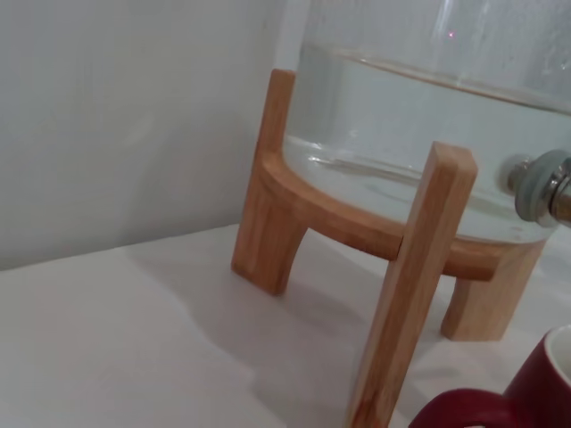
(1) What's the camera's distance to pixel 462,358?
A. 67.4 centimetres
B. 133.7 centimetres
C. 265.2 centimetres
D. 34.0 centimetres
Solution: D.
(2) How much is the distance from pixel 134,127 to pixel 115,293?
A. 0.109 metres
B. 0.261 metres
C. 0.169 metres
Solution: A.
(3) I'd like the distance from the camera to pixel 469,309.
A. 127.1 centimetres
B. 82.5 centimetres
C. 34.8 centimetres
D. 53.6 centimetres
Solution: C.
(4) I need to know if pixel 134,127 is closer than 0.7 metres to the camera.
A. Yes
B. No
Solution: A.
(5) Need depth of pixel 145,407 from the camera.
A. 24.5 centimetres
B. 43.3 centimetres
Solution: A.
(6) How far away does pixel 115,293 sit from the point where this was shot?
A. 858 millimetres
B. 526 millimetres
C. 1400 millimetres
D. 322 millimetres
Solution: D.
